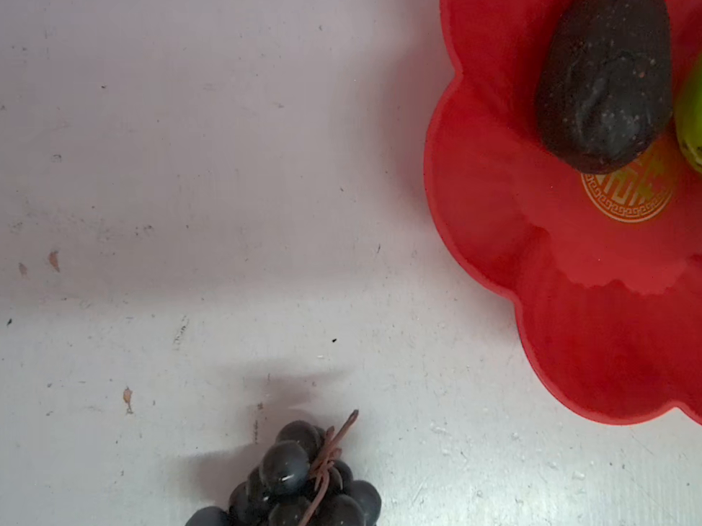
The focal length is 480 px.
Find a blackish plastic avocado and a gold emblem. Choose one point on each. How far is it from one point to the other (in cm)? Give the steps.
Blackish plastic avocado: at (605, 74), depth ~ 20.0 cm
Gold emblem: at (634, 191), depth ~ 26.1 cm
Gap in the image plane ~ 5.3 cm
Depth gap = 26.1 - 20.0 = 6.1 cm
Straight-line distance = sqrt(gap in the image plane**2 + depth gap**2) = sqrt(5.3**2 + 6.1**2) = 8.1 cm
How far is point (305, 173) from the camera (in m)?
0.228
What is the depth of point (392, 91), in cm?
23.7
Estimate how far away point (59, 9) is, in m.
0.207
